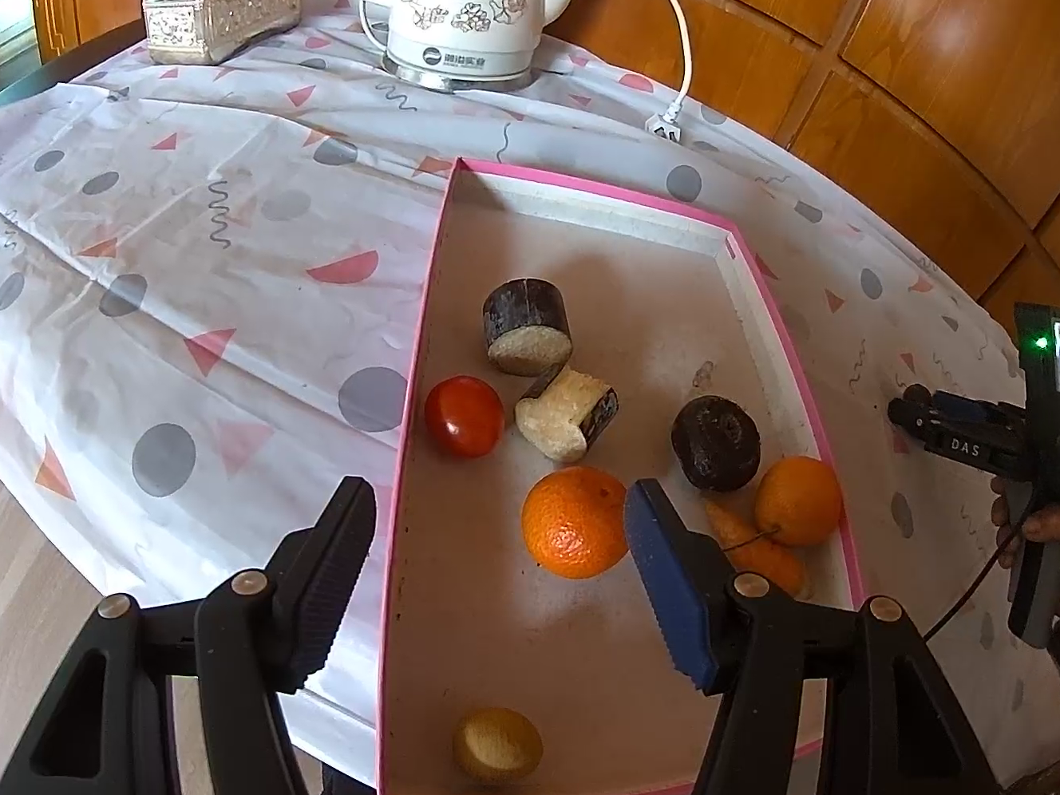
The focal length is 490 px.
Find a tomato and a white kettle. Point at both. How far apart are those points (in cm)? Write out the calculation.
Tomato: pixel (463, 417), depth ≈ 17.1 cm
White kettle: pixel (463, 0), depth ≈ 33.0 cm
Difference across the image ≈ 31.8 cm
Depth difference = 33.0 − 17.1 = 15.9 cm
Distance = √(difference across the image² + depth difference²) = √(31.8² + 15.9²) = 35.6 cm
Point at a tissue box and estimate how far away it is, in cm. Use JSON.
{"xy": [223, 12], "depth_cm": 35.2}
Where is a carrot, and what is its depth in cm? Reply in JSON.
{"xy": [757, 547], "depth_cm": 16.8}
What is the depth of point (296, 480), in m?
0.166
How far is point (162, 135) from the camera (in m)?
0.291
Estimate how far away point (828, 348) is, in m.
0.293
